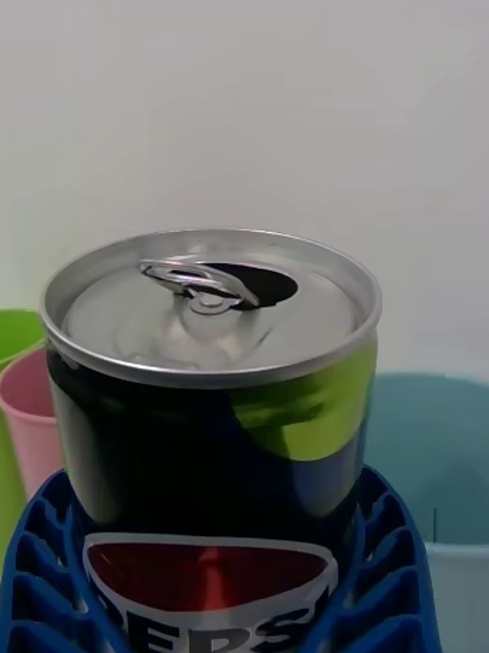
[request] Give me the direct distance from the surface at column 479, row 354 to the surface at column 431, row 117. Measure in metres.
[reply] 0.156 m
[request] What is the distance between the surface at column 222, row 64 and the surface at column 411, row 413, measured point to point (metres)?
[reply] 0.275 m
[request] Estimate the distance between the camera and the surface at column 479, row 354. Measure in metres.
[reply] 0.377 m
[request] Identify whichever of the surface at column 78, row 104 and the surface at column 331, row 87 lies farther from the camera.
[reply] The surface at column 78, row 104
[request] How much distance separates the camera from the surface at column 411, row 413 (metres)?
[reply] 0.386 m
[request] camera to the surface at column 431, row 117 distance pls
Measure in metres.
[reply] 0.347 m
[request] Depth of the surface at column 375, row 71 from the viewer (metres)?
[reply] 0.351 m
